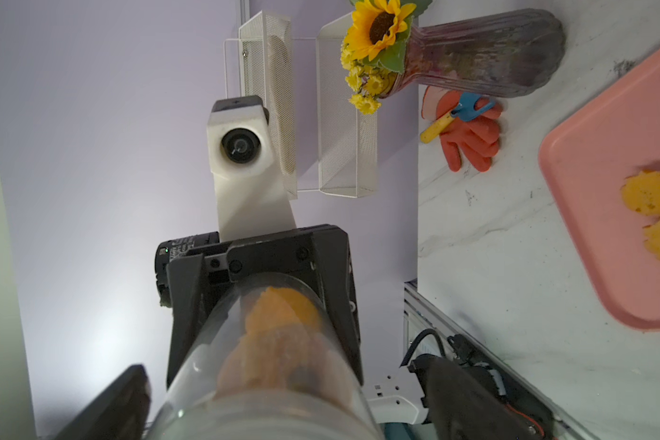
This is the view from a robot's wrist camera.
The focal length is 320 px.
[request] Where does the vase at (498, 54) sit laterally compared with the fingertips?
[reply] For the vase at (498, 54): 25.8cm right.
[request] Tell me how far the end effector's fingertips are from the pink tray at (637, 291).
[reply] About 43.4cm straight-line.
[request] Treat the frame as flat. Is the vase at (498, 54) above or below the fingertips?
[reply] The vase at (498, 54) appears above the fingertips in the frame.
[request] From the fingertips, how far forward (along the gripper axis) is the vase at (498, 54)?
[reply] Approx. 36.3cm.
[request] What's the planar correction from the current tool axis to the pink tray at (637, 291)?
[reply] Shift 36.2cm right and 14.1cm down.
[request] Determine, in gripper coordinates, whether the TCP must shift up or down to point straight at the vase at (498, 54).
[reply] Move up.
